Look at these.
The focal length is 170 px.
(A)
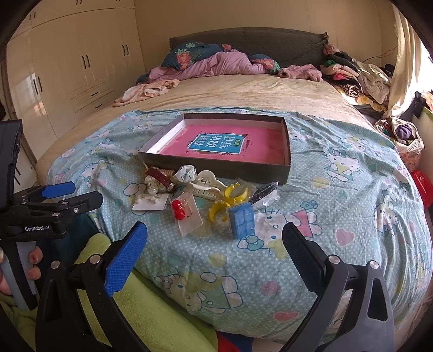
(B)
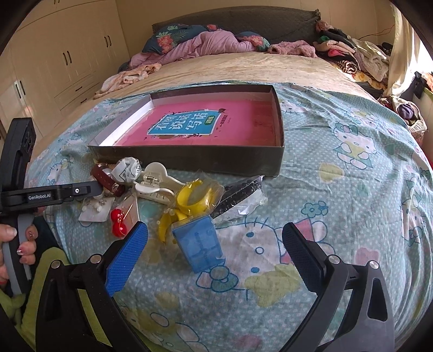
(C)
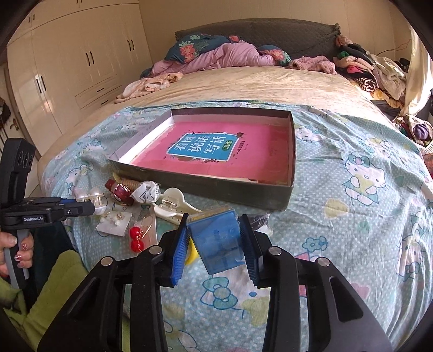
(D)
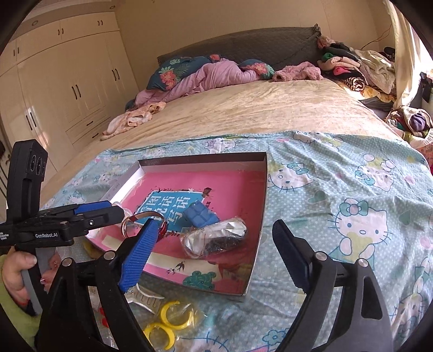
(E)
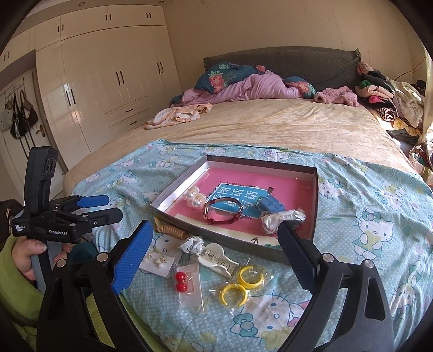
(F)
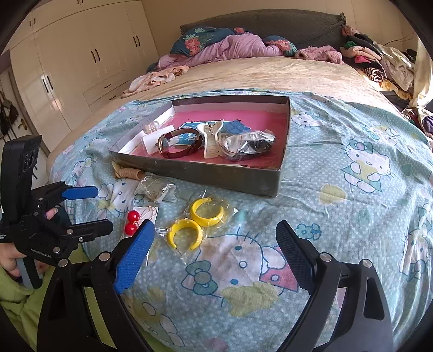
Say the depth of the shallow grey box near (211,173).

191 mm

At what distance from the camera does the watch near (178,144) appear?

290 mm

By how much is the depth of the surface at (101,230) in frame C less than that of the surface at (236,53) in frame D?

1305 mm

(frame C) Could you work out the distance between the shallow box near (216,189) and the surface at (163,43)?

2978 mm

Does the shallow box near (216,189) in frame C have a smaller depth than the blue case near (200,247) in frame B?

No

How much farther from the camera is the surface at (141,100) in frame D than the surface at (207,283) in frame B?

1154 mm

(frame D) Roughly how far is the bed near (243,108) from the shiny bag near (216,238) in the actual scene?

578 mm

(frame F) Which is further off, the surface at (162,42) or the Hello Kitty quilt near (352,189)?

The surface at (162,42)

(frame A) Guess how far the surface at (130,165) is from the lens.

359 mm

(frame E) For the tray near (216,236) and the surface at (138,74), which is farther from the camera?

The surface at (138,74)

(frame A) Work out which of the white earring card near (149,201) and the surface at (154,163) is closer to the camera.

The white earring card near (149,201)

